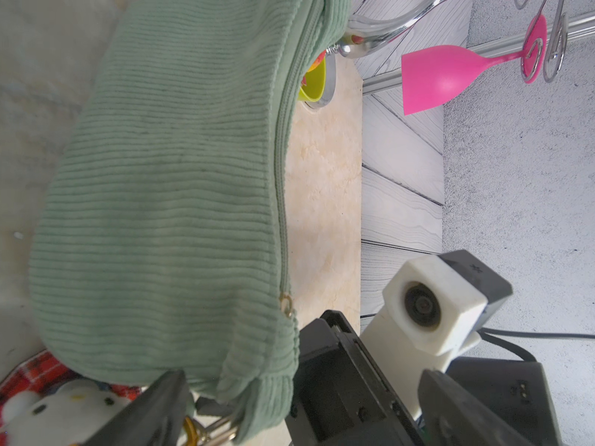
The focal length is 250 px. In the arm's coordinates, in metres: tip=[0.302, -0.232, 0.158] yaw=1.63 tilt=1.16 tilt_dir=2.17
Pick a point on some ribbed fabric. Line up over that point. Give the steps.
Ribbed fabric: at (159, 274)
Going straight down, the gripper lands at: (99, 324)
Gap right in the picture ≈ -0.018 m (measured in the arm's xy plane; from this camera angle, the point appears right of the landing spot)
Gap up in the picture ≈ 0.036 m
Picture right, in the arm's axes = (cos(yaw), sin(yaw)) = (cos(1.63), sin(1.63)) = (-0.059, 0.998)
Picture up, in the arm's axes = (-sin(yaw), cos(yaw)) = (-0.998, -0.059)
Move = gap right × picture right + gap up × picture up = -0.018 × (-0.059, 0.998) + 0.036 × (-0.998, -0.059) = (-0.035, -0.020) m
Target = tip + move = (0.302, -0.232) + (-0.035, -0.020) = (0.267, -0.252) m
Length of the move = √((-0.035)² + (-0.020)²) = 0.040 m
Lined up already (within 0.02 m)? 0.040 ≥ 0.02, so no
